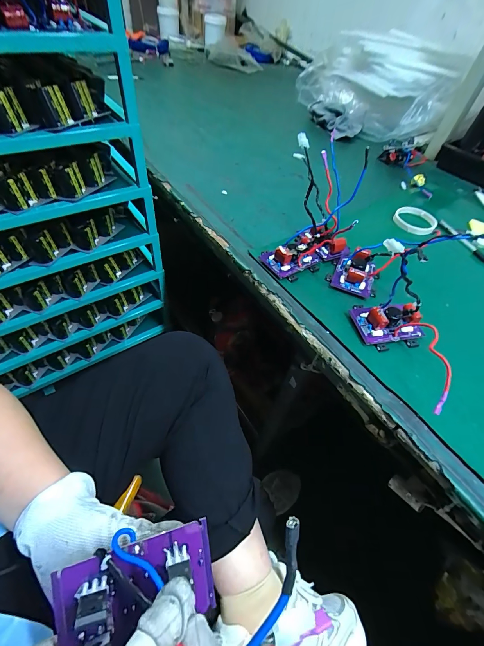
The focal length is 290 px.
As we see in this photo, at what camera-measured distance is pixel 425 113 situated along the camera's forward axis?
2.893 feet

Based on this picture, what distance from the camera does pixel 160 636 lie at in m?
0.15

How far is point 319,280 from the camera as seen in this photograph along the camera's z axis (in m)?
0.51

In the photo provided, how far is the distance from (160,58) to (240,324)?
1.51 m

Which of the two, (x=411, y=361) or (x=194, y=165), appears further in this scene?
(x=194, y=165)

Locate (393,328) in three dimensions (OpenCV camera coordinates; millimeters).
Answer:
(223, 8, 430)

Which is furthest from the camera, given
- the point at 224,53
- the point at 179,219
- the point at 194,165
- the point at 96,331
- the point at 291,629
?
the point at 224,53

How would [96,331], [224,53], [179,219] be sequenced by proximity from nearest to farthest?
1. [179,219]
2. [96,331]
3. [224,53]

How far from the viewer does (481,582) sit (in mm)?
773

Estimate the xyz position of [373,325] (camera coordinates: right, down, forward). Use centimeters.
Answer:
(19.0, 0.4, 42.4)

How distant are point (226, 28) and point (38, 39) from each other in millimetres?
1564

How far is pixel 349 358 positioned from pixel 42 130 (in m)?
0.61

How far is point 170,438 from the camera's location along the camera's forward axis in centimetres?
40.7

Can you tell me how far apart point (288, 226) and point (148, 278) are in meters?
0.43

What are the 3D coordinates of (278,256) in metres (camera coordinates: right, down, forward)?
(0.062, -0.114, 0.501)

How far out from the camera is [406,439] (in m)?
0.35

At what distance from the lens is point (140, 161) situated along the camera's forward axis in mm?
597

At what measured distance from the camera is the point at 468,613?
74.3 centimetres

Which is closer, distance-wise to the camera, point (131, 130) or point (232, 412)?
point (232, 412)

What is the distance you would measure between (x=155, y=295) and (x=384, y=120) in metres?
1.00

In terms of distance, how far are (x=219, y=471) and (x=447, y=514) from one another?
0.30 m

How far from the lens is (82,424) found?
0.47m

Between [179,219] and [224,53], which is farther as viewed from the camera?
[224,53]
